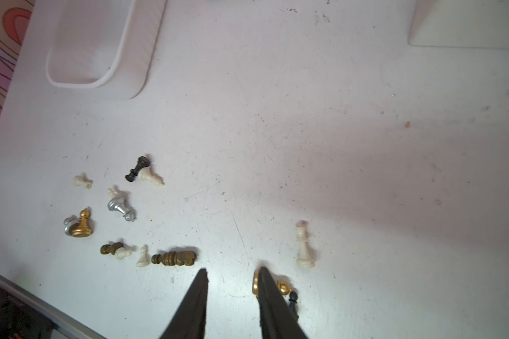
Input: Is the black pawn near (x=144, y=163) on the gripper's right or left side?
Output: I'm going with left.
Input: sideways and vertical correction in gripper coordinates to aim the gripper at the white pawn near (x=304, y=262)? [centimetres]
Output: Go 7.3 centimetres right and 8.3 centimetres down.
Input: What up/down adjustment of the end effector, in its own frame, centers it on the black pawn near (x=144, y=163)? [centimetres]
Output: Go 3.3 centimetres down.
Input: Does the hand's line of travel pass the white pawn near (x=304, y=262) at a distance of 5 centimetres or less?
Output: nope
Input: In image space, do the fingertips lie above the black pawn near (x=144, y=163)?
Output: Nope.
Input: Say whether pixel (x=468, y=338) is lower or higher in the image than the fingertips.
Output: Pixel (x=468, y=338) is lower in the image.
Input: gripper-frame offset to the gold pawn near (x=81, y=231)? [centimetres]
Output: Move the gripper 23.8 centimetres left, 12.6 centimetres down and 16.0 centimetres forward.
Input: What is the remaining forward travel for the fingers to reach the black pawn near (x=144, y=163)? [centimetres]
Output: 19.6 centimetres ahead.
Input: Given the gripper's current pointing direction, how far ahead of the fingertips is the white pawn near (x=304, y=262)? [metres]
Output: 0.075 metres in the pointing direction.
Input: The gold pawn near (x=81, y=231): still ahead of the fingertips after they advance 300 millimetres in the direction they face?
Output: nope
